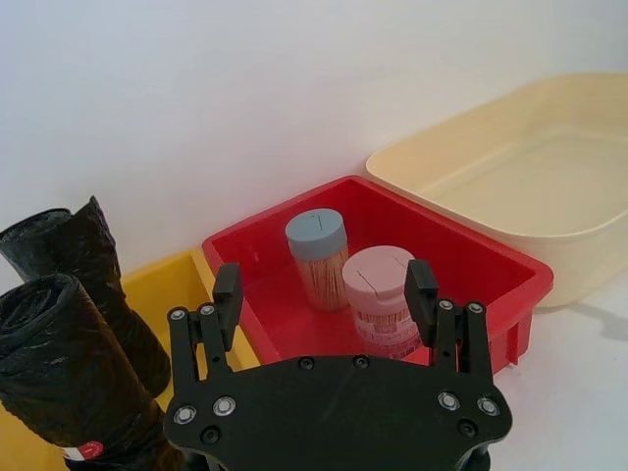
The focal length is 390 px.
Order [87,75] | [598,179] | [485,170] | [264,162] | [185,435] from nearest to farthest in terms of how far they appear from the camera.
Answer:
[185,435] < [87,75] < [264,162] < [598,179] < [485,170]

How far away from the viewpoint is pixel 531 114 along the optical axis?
52.5 cm

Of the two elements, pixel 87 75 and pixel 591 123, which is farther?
pixel 591 123

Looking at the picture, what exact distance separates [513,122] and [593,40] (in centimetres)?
17.4

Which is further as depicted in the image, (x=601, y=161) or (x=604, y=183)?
(x=601, y=161)

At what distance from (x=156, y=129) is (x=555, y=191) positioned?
418 millimetres

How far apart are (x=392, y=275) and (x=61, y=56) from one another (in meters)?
0.293

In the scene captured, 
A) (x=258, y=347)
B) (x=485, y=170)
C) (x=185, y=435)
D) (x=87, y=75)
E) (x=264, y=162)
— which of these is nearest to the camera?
(x=185, y=435)

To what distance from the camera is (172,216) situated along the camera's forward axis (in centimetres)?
37.1

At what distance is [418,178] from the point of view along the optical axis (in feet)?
1.563

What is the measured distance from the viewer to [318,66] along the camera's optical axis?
379 mm

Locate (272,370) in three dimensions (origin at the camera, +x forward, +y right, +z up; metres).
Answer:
(0.109, -0.012, -0.037)

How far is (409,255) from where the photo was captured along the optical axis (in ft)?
0.854

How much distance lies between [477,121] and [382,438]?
483 millimetres

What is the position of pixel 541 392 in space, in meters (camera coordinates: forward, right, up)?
(0.248, 0.146, -0.099)

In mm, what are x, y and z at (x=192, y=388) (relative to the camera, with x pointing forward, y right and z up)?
(105, -33, -40)

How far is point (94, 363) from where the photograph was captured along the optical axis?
6.75 inches

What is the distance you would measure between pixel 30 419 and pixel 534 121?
2.003 ft

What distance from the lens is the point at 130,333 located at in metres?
0.285

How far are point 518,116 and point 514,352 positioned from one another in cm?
37.9

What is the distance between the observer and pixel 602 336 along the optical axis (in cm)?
27.0

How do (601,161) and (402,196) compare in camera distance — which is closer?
(402,196)

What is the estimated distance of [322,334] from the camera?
0.334 metres
